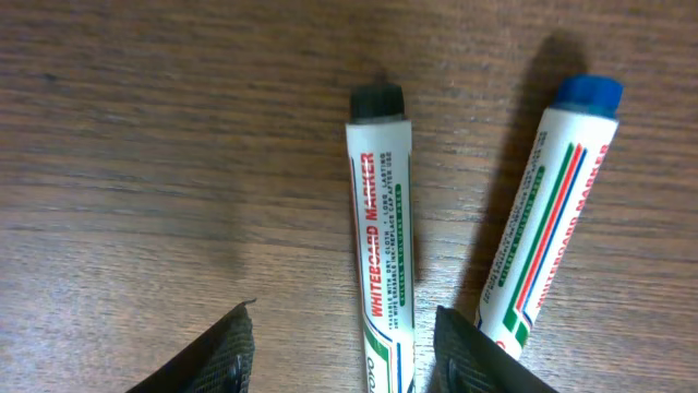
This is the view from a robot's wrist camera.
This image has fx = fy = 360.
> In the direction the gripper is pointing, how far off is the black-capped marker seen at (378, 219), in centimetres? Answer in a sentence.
Projected onto the approach axis, the distance from the fingertips to the black-capped marker seen at (378, 219) comes to 0.6 cm.
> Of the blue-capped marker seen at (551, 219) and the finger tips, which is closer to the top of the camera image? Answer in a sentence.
The blue-capped marker seen at (551, 219) is nearer the top of the camera image than the finger tips.
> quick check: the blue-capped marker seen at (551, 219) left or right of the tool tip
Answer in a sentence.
The side of the gripper that the blue-capped marker seen at (551, 219) is on is the right.
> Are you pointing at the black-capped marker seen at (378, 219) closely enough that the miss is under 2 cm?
no
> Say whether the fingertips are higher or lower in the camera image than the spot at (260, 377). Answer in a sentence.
In the camera image, the fingertips appear higher than the spot at (260, 377).
